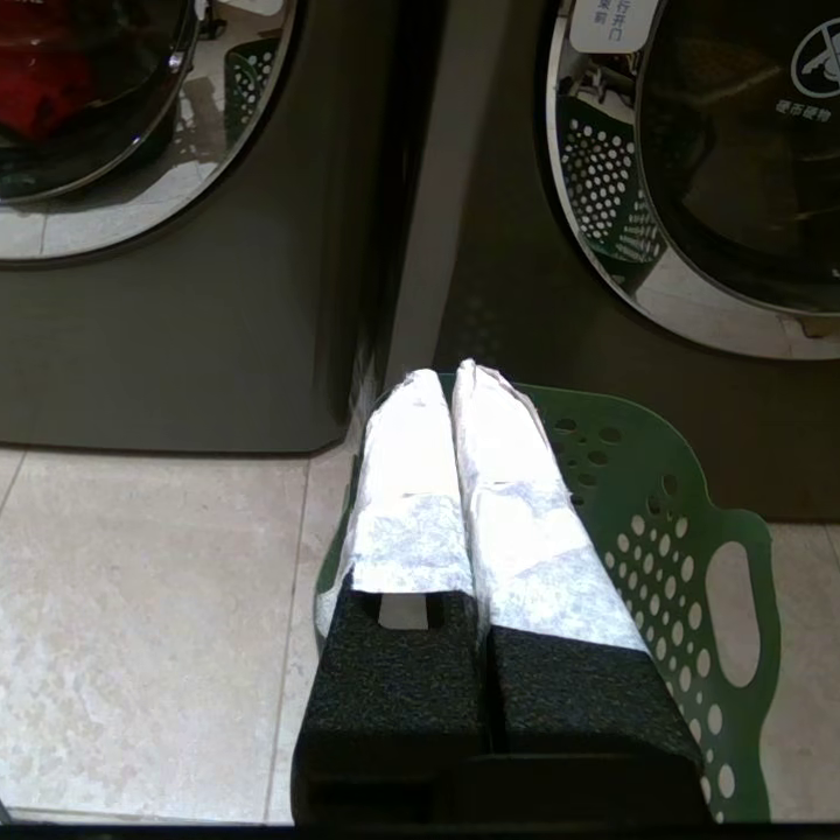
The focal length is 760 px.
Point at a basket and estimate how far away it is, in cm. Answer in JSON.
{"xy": [599, 161], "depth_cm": 58.1}
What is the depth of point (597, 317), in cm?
71.5
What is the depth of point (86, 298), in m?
0.723
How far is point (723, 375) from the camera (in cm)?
76.3
